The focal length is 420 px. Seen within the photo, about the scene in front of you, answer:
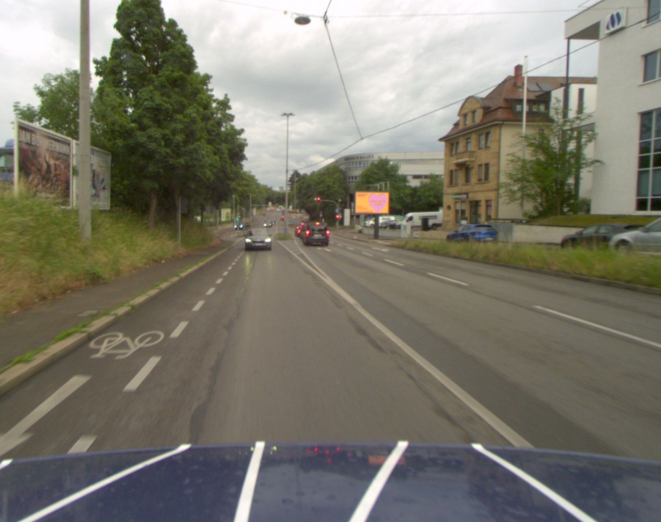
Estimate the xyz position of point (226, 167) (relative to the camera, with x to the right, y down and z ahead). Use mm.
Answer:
(-7186, -6254, 27086)

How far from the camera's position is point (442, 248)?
24.4 metres

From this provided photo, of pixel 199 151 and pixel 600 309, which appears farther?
pixel 199 151

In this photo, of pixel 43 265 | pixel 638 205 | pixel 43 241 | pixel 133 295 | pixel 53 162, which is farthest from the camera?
pixel 638 205

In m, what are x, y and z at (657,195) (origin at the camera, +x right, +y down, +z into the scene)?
(18.65, -4.00, 28.18)

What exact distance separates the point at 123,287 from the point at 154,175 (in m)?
9.60

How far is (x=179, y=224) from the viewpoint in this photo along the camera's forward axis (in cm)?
2866

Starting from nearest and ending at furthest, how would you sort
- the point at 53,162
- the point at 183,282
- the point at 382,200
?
the point at 183,282
the point at 53,162
the point at 382,200

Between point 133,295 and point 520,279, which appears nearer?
point 133,295

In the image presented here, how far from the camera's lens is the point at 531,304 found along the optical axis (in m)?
10.0

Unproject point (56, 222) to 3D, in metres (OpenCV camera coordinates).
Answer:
(-8.08, -1.10, 11.15)

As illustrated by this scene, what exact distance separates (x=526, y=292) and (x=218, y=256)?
602 inches

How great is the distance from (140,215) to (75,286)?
15.1 meters

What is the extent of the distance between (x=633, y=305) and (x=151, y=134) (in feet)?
57.8

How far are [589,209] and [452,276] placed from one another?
2746cm

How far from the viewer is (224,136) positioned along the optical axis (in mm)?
30061

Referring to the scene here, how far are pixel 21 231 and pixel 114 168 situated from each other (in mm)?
11839

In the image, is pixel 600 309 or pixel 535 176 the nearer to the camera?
pixel 600 309

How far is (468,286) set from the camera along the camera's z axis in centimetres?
1283

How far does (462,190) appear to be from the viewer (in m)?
49.1

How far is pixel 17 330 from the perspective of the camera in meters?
5.88

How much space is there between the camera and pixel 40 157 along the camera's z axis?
1282cm

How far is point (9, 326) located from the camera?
6083 millimetres
